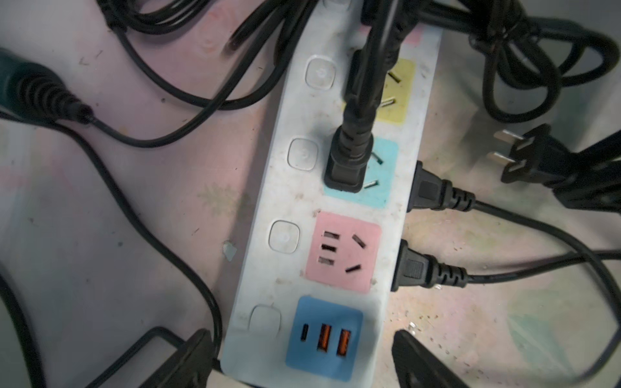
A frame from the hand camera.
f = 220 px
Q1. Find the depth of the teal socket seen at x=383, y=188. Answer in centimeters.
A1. Approximately 10.9 centimeters.

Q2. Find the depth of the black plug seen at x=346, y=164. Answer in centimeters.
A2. Approximately 9.3 centimeters.

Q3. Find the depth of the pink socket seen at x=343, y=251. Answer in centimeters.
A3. Approximately 10.8 centimeters.

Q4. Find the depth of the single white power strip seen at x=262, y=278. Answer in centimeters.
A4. Approximately 10.8 centimeters.

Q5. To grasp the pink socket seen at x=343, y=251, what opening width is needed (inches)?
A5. Approximately 1.3 inches.

